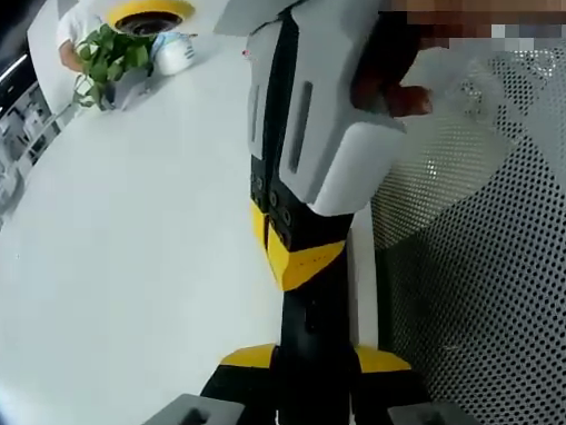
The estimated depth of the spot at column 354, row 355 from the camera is 88 mm.
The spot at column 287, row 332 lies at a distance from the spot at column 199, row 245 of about 101 mm.
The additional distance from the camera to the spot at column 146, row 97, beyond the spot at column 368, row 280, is 304 mm.
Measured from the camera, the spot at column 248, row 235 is 173 mm away.
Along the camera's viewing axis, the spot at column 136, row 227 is 197 mm out.
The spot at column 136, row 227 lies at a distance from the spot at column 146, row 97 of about 421 mm.
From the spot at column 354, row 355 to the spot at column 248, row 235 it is 113 mm.
